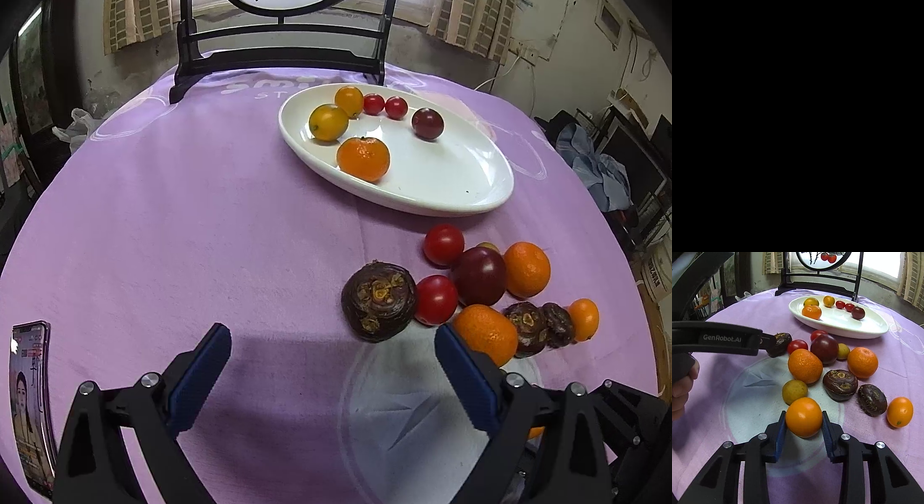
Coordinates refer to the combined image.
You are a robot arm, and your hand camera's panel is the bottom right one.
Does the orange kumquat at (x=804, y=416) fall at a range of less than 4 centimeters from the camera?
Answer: no
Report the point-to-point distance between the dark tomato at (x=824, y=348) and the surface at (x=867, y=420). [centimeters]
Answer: The distance is about 10.5 centimeters.
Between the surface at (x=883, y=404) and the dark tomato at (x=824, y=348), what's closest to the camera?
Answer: Should be the surface at (x=883, y=404).
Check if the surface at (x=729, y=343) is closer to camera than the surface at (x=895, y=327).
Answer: yes
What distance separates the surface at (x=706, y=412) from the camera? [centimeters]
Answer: Somewhere near 12.8 centimeters.
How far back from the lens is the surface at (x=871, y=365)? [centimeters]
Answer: That's 13.4 centimeters.
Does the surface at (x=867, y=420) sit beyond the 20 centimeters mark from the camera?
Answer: no
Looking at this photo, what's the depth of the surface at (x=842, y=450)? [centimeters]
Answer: Looks like 6.4 centimeters.
